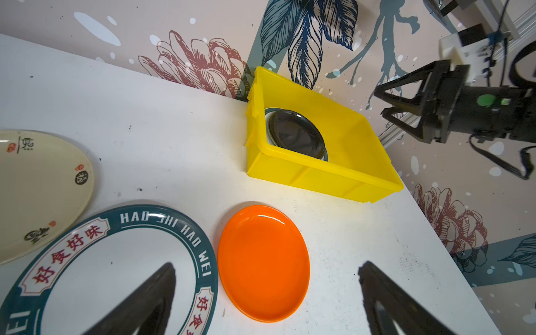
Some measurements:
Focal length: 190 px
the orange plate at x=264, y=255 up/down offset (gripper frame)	down by 0.17 metres
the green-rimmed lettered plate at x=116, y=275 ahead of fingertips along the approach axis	0.07 metres
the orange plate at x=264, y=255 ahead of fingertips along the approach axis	0.14 metres
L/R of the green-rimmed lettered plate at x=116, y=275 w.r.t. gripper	left
